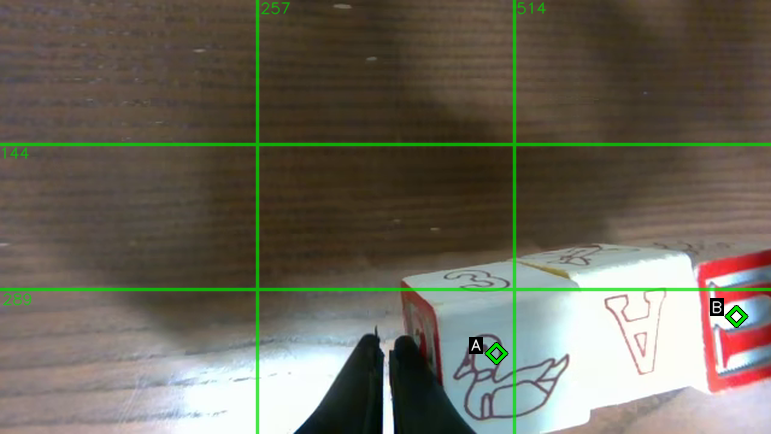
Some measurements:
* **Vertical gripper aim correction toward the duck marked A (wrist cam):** Up
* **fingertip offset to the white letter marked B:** Right by 0.084 m; up by 0.010 m; forward by 0.003 m
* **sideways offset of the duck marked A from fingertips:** Right by 0.023 m
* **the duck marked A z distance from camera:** 0.079 m
